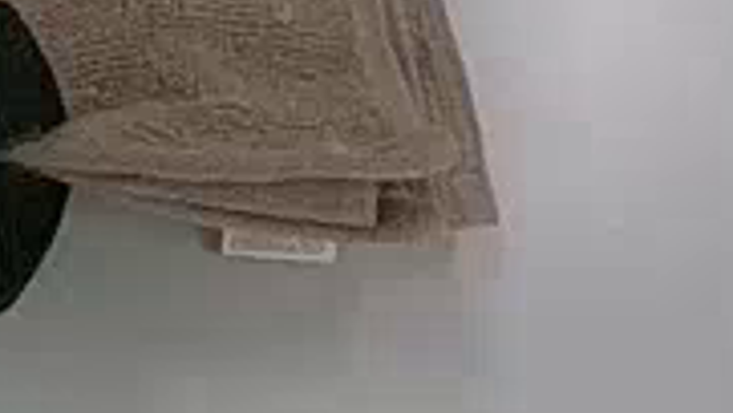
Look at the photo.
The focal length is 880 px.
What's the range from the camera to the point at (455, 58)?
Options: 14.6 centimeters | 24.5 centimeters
24.5 centimeters
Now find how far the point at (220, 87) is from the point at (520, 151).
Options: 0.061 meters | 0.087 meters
0.087 meters
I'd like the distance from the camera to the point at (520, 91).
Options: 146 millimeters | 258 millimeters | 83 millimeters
258 millimeters
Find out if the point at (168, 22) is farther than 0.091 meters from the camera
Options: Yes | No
Yes
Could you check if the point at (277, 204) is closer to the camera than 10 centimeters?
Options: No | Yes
No
